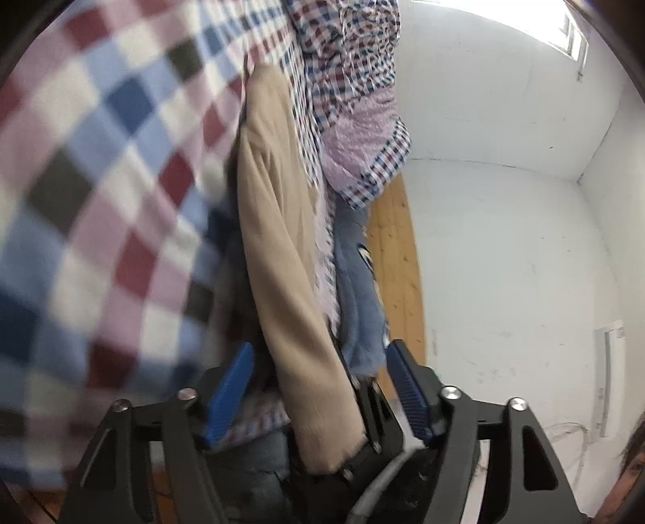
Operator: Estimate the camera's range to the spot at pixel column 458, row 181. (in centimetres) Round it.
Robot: Roughly 142 cm.
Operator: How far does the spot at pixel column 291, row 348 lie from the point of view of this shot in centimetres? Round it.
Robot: Roughly 13 cm.
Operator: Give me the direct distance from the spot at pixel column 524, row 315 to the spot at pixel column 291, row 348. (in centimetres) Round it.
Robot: Roughly 150 cm.
